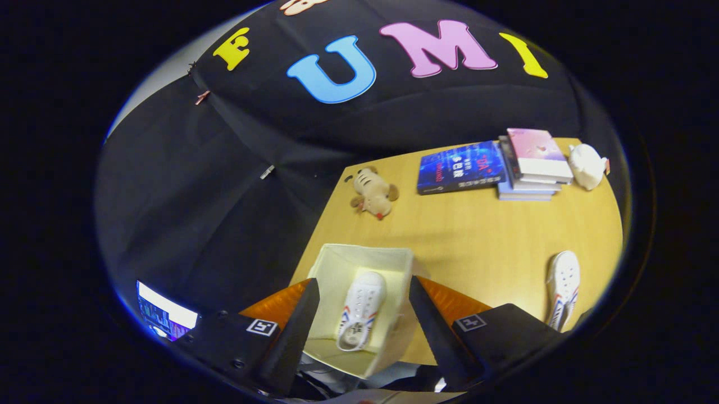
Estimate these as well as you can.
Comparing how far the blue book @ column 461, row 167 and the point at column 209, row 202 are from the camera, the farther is the point at column 209, row 202.
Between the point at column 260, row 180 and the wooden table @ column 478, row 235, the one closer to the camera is the wooden table @ column 478, row 235.
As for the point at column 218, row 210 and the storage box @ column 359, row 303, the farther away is the point at column 218, row 210.
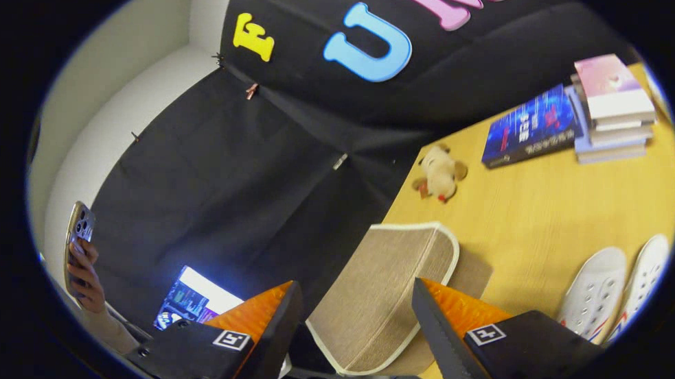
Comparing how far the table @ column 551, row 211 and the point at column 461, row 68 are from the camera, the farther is the point at column 461, row 68.
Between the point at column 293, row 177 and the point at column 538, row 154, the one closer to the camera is the point at column 538, row 154.
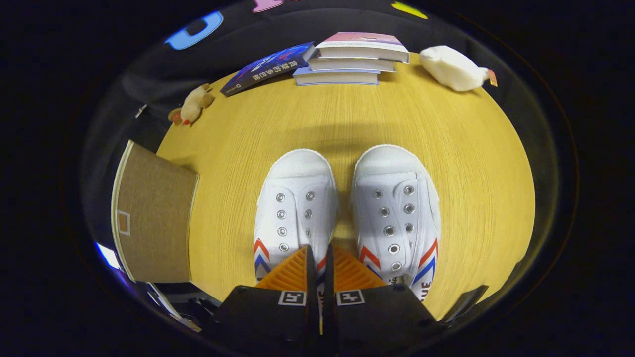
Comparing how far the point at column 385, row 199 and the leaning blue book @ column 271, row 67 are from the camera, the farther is the leaning blue book @ column 271, row 67.
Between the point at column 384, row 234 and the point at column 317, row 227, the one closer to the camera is the point at column 384, row 234.
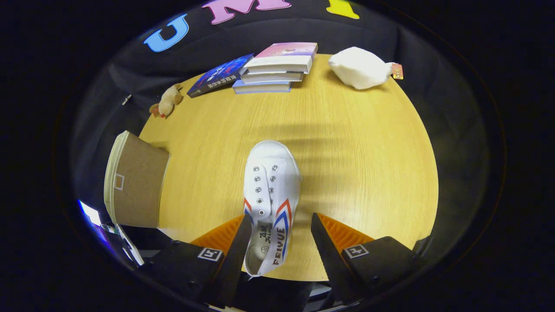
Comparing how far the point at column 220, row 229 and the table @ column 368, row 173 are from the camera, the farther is the table @ column 368, row 173.
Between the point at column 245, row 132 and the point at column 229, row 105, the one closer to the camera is the point at column 245, row 132.
